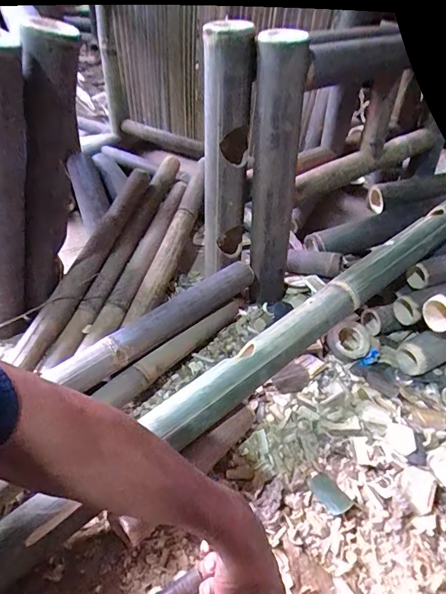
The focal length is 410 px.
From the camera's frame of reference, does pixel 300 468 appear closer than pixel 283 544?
No

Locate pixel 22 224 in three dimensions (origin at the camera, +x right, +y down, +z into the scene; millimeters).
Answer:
(-313, -113, 641)

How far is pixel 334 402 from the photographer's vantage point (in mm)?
723

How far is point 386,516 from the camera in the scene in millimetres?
588

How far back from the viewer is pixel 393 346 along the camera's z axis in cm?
80.3

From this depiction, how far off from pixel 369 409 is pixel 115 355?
1.437ft

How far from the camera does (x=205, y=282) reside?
2.510 ft

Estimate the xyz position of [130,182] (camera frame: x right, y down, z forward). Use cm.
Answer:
(-21.2, -26.3, 94.0)

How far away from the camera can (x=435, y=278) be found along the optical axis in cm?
79.0

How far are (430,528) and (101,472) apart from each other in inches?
20.26

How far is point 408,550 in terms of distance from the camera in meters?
0.56

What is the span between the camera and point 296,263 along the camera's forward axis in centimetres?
91.9

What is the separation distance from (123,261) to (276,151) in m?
0.39

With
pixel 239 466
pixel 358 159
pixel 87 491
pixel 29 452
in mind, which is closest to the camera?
pixel 29 452

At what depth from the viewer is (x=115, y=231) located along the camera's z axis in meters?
0.87

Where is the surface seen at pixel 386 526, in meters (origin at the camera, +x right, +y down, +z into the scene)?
(0.231, 0.323, 0.579)

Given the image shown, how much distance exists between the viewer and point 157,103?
118.8 centimetres

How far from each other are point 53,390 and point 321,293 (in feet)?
1.69

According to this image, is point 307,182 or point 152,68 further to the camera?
point 152,68

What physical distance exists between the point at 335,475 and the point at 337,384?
171 mm

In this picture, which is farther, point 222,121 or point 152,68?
point 152,68

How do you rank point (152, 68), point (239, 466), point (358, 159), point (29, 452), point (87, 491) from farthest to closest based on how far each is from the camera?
1. point (152, 68)
2. point (358, 159)
3. point (239, 466)
4. point (87, 491)
5. point (29, 452)

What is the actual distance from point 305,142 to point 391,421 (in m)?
0.70
